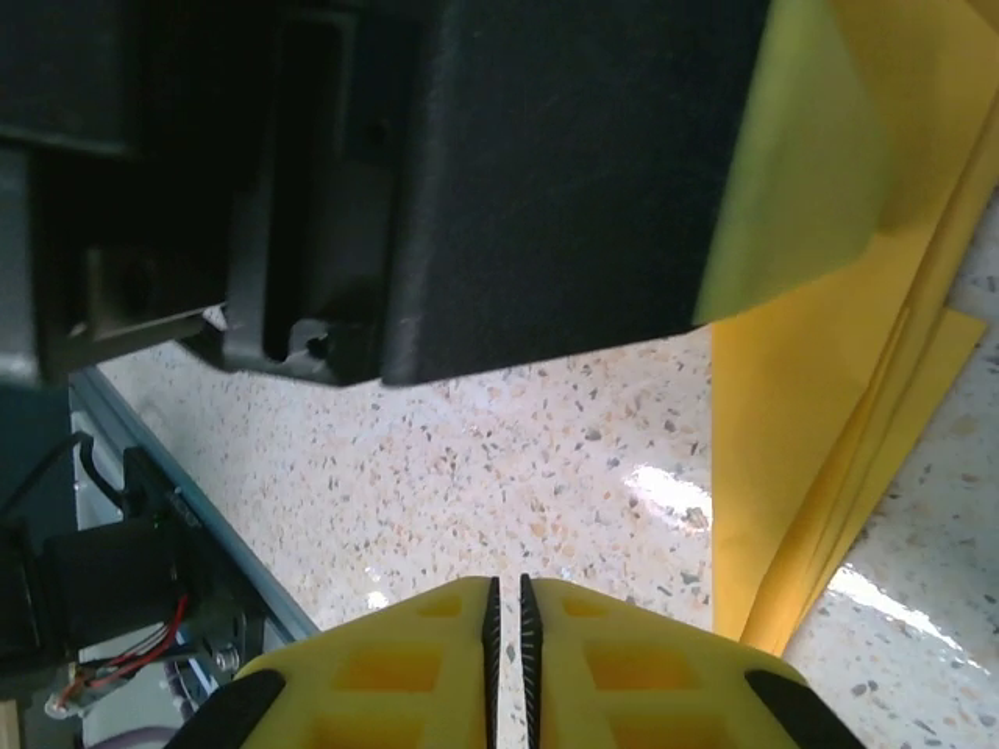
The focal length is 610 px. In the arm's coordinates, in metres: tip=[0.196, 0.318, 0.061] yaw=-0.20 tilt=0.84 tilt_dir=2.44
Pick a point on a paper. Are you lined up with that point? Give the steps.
Paper: pixel (796, 359)
Going straight down, the gripper lands at: (684, 524)
Offset right in the picture ~ 0.023 m
Offset up in the picture ~ 0.036 m
Picture right, in the arm's axes = (cos(yaw), sin(yaw)) = (cos(-0.20), sin(-0.20)) = (0.980, -0.199)
Picture up, in the arm's axes = (-sin(yaw), cos(yaw)) = (0.199, 0.980)
Move = offset right * picture right + offset up * picture up = 0.023 * (0.980, -0.199) + 0.036 * (0.199, 0.980) = (0.030, 0.031) m
Goal = tip + move = (0.196, 0.318) + (0.030, 0.031) = (0.226, 0.349) m
Length of the move = sqrt(0.030**2 + 0.031**2) = 0.043 m
Lined up (within 0.02 m)? 0.043 >= 0.02, so no
